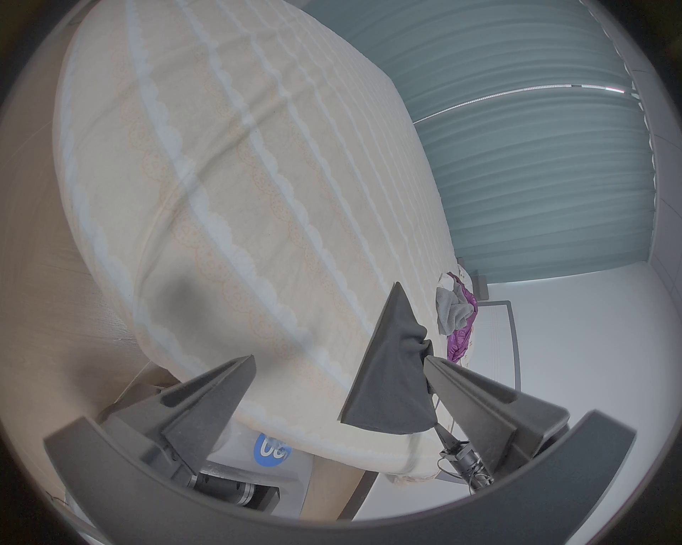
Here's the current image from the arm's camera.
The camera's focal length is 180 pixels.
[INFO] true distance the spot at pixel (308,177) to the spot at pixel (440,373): 20.5 cm
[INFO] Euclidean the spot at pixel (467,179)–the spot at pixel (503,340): 132.7 cm
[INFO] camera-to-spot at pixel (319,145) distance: 20.3 cm
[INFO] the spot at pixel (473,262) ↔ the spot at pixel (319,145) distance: 201.6 cm
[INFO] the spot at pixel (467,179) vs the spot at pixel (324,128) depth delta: 99.6 cm
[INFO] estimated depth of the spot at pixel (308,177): 18.5 cm
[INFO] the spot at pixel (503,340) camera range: 109.9 cm
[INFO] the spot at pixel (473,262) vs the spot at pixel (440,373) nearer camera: the spot at pixel (440,373)
